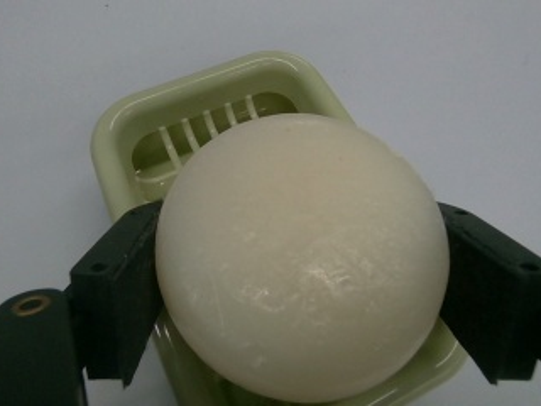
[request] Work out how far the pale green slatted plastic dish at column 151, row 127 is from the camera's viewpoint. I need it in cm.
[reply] 13.2 centimetres
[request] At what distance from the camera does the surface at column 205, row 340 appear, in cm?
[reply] 6.8 centimetres
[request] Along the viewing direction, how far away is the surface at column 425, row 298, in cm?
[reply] 7.3 centimetres
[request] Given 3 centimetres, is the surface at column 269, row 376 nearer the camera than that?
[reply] No
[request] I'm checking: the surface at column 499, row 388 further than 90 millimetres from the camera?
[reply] Yes
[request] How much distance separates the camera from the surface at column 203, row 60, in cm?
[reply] 17.4 centimetres
